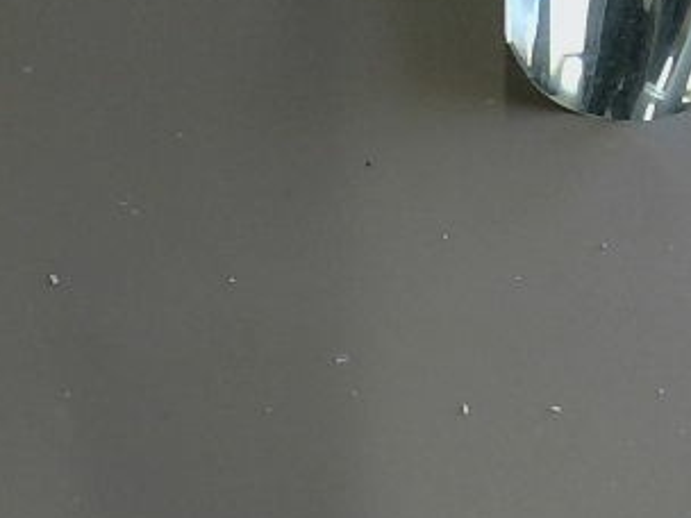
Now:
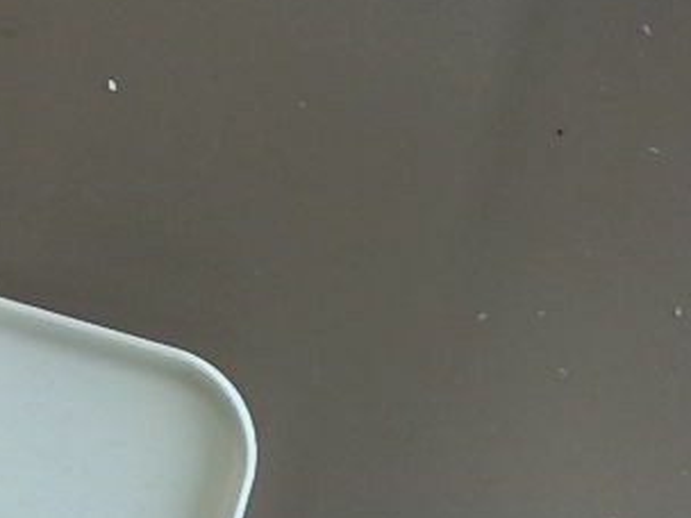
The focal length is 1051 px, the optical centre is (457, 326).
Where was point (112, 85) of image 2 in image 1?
out of view
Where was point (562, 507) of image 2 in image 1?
[71, 208]
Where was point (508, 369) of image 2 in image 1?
out of view
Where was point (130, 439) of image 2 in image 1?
out of view
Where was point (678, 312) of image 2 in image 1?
out of view
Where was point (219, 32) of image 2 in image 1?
out of view
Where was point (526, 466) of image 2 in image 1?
[22, 178]
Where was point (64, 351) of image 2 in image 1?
out of view
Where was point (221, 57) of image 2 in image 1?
out of view
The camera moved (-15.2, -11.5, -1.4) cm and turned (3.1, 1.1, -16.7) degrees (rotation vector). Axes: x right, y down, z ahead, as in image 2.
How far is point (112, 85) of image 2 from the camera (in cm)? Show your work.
Same point in image 1: out of view, so can't triangulate
Depth ≈ 35.0 cm
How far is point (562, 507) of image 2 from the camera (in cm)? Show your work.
Same point in image 1: (71, 208)
Lens distortion: small
Without the rotation = (71, 208) rotated by (-3.1, -1.1, 16.7) degrees = (93, 155)
Disparity in x = 93 - 562 = -469 px
Pixels from centre = 93 - 457 = -364 px
Depth = (focal length × move right - pixels from centre × move ahead) / disparity = (1051 × (-15.2) - (-364) × (-1.4)) / (-469) = (-15975.2 - 509.6) / (-469) = -16484.8 / (-469) = 35.1 cm
